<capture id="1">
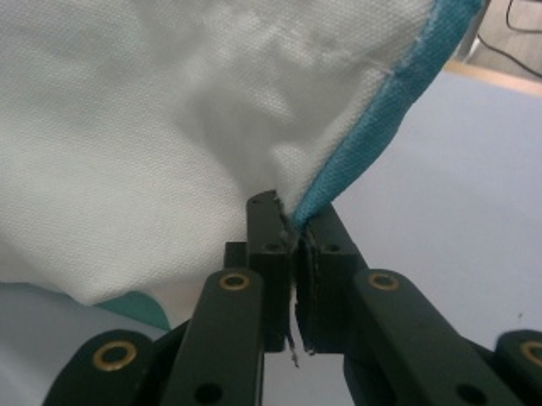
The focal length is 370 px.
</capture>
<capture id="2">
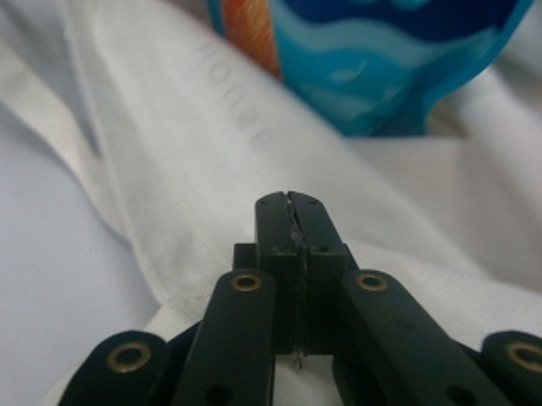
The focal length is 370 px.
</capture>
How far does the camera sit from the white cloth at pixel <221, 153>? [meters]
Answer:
0.179 meters
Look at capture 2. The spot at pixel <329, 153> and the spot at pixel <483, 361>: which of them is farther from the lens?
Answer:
the spot at pixel <329, 153>
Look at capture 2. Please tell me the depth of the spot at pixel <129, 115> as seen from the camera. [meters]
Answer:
0.194 meters
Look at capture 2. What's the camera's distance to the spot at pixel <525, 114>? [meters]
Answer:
0.208 meters
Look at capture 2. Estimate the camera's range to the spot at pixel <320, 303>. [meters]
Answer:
0.082 meters
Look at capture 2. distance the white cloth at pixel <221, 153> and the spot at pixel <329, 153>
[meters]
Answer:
0.052 meters
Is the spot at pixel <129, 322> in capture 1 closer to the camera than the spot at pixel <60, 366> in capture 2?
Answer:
no
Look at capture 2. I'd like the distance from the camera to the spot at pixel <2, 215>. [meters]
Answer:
0.194 meters
